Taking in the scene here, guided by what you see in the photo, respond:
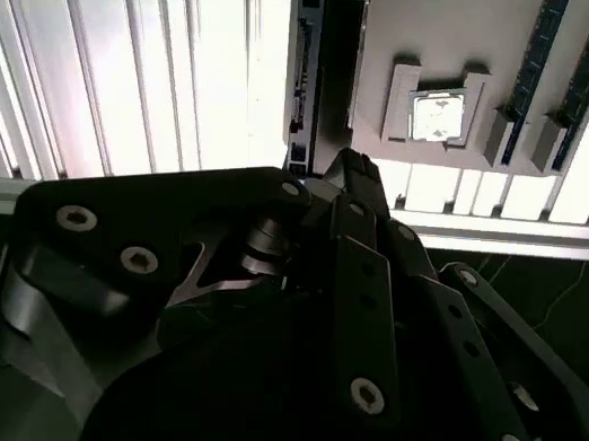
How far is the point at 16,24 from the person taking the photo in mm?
308

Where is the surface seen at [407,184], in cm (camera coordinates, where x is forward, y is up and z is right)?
(35.3, 2.9, 9.1)

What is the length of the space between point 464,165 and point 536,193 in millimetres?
71

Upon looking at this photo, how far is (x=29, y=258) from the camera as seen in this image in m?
0.069

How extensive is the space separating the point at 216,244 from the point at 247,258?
0.011 metres

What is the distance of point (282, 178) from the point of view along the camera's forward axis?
0.386 feet

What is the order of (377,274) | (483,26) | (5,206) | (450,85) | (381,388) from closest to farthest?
(381,388)
(377,274)
(483,26)
(450,85)
(5,206)

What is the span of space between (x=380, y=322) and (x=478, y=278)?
0.185ft

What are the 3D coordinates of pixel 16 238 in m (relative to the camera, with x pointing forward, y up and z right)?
(0.070, -0.003, -0.042)

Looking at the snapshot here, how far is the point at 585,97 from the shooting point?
272 mm

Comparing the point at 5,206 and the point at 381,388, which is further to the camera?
the point at 5,206

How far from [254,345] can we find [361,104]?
26.3 centimetres

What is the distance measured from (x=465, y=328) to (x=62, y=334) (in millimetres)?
73

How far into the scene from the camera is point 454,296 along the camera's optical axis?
0.101m

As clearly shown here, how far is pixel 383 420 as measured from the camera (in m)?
0.063

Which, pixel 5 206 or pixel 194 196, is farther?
pixel 5 206

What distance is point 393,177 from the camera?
35.0 centimetres

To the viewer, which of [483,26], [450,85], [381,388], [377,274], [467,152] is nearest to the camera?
[381,388]

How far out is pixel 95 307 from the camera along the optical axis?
6.9cm

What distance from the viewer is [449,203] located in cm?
36.1

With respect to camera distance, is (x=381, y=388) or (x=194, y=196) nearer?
(x=381, y=388)

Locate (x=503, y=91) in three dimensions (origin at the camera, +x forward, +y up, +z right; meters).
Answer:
(0.297, 0.088, 0.144)

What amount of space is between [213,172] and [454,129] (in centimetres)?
24.0
